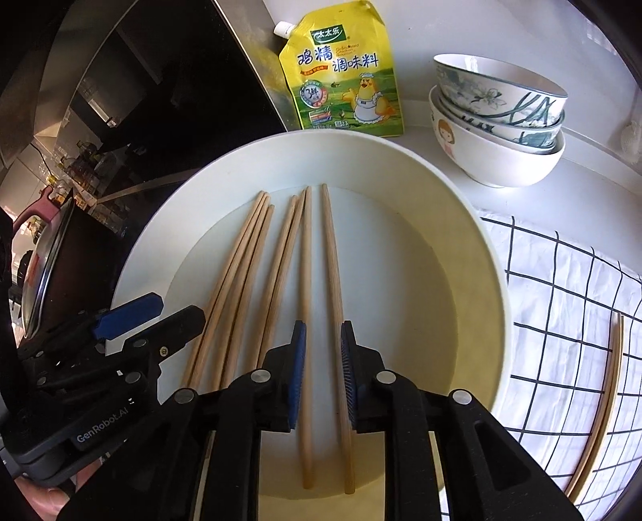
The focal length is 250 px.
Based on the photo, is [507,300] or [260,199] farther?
[260,199]

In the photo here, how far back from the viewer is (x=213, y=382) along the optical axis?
0.163m

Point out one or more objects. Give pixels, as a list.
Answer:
- checked cloth [562,304]

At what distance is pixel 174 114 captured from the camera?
0.772 ft

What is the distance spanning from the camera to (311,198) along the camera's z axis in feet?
0.691

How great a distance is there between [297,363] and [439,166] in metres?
0.240

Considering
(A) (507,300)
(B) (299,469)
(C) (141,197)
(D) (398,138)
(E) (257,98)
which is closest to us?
(A) (507,300)

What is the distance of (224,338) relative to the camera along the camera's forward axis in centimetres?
17.7

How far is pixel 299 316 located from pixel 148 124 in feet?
1.218

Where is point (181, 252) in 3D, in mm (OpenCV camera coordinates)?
(-148, -22, 228)

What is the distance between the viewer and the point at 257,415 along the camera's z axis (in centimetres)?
6.6

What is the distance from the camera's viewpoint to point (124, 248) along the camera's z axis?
0.820ft

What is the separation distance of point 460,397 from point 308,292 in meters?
0.127

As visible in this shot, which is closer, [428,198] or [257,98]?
[428,198]

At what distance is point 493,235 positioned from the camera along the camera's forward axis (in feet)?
0.541

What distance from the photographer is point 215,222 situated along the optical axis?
0.780 ft

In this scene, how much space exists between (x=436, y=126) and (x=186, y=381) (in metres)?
0.304

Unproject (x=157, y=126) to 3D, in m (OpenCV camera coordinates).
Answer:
(-0.251, -0.222, 0.261)
